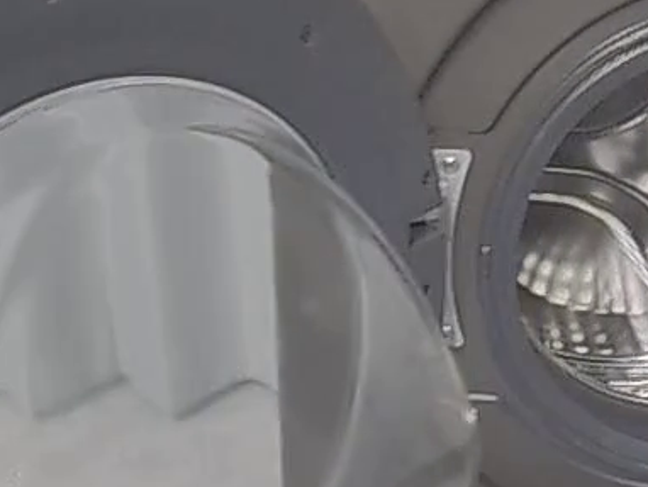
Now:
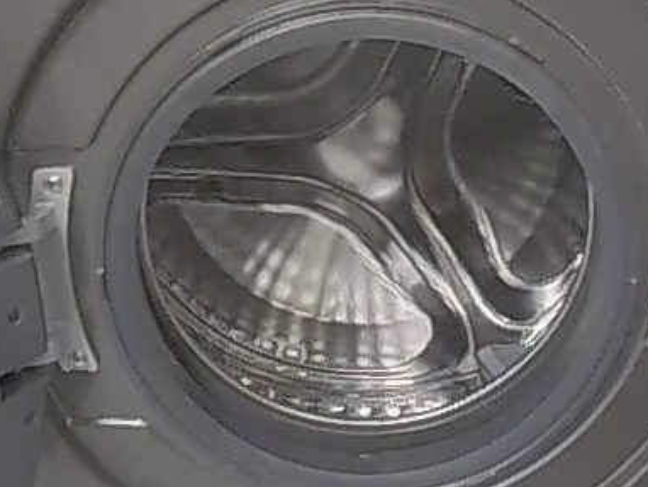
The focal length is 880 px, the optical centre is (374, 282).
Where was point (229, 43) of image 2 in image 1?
[639, 41]
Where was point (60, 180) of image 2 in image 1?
[457, 161]
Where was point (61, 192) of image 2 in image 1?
[458, 173]
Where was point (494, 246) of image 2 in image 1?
out of view
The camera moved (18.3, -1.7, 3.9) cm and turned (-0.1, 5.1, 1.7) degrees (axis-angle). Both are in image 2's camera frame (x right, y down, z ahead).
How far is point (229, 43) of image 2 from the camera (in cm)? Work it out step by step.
In image 1: (639, 41)
Lens distortion: too large to triangulate
Depth ≈ 46.1 cm
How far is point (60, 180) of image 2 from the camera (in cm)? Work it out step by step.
In image 1: (457, 161)
Lens distortion: too large to triangulate
Depth ≈ 49.3 cm
